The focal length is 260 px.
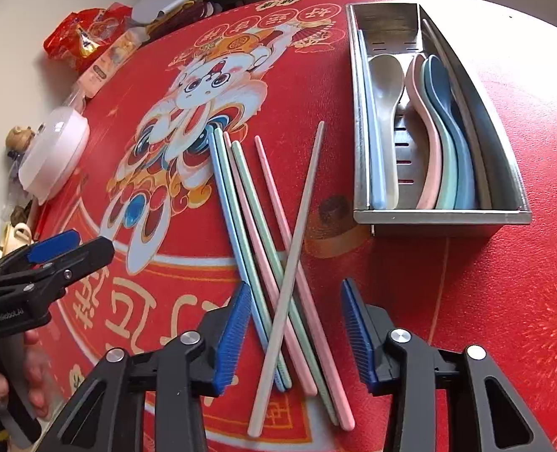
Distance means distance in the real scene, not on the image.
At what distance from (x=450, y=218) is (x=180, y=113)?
0.310 m

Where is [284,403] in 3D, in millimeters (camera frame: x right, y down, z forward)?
(2, 108, 130)

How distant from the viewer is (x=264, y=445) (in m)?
0.121

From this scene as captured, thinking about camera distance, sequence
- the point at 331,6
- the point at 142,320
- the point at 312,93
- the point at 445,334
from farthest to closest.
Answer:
1. the point at 331,6
2. the point at 312,93
3. the point at 142,320
4. the point at 445,334

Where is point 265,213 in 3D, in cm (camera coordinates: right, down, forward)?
(-0.9, -0.9, 18.4)

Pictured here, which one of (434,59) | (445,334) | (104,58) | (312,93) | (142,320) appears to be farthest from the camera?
(104,58)

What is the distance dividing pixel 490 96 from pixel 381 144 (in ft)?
0.465

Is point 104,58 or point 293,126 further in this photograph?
point 104,58

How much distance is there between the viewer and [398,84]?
0.557 ft

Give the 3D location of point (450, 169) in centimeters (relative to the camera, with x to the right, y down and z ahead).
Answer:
(10.2, -3.4, 12.8)

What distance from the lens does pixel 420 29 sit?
0.693ft

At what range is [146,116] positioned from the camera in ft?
1.084

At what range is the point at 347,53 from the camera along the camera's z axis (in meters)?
0.232

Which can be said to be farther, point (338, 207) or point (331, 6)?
point (331, 6)

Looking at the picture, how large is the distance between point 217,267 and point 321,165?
0.106 meters

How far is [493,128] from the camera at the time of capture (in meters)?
0.106

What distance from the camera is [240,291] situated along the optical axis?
111 millimetres

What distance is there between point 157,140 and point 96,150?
0.202 meters

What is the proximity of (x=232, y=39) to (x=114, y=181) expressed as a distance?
0.955 feet

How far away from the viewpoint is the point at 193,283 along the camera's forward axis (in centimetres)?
18.5

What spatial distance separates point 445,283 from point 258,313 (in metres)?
0.115

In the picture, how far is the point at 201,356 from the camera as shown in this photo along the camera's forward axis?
0.072 metres

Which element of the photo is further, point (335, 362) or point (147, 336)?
point (147, 336)
